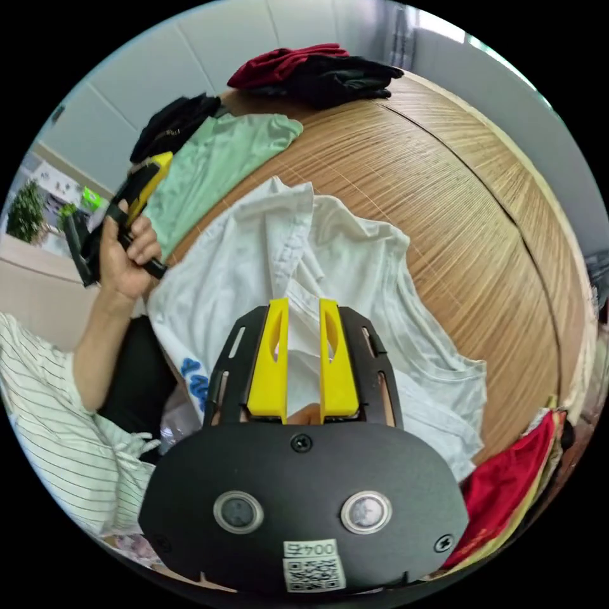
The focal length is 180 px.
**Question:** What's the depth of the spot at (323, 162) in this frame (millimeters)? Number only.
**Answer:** 287

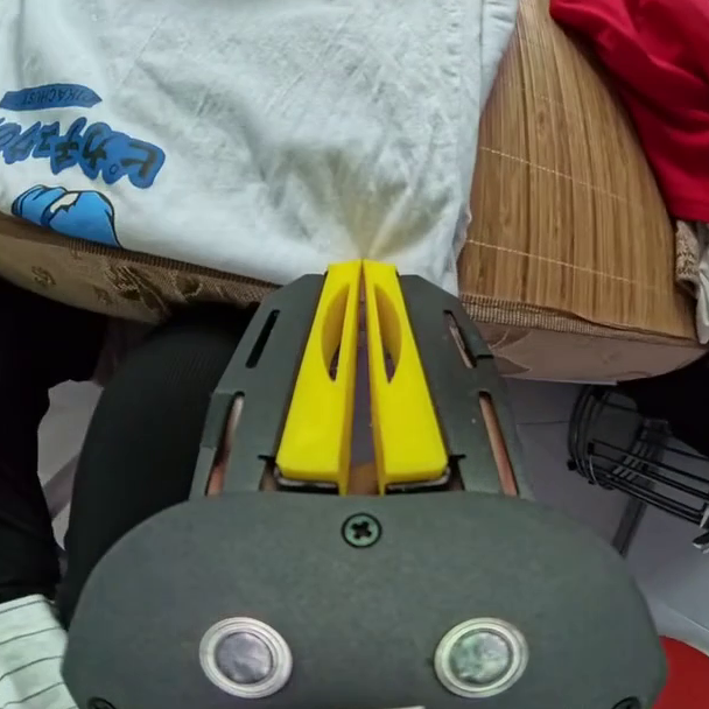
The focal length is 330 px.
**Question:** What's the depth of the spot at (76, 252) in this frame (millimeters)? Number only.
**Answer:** 177

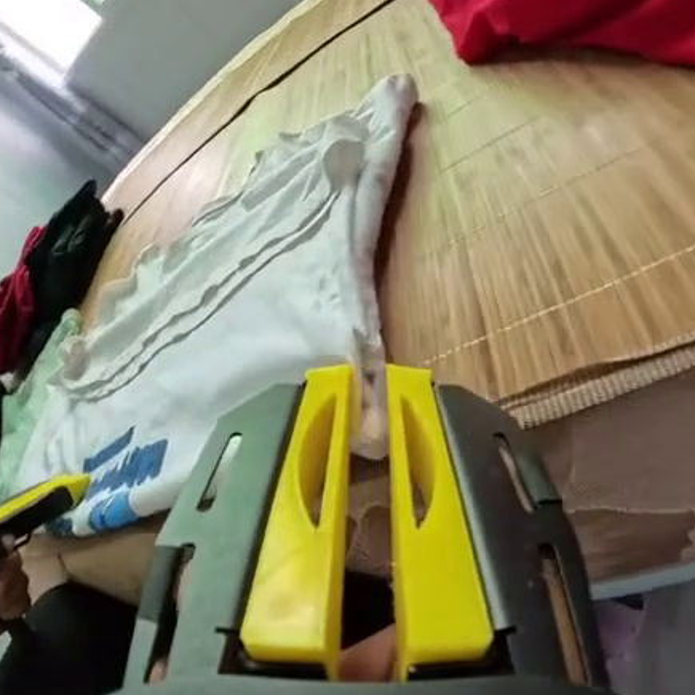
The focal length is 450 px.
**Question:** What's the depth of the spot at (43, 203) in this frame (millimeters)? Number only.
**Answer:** 2433

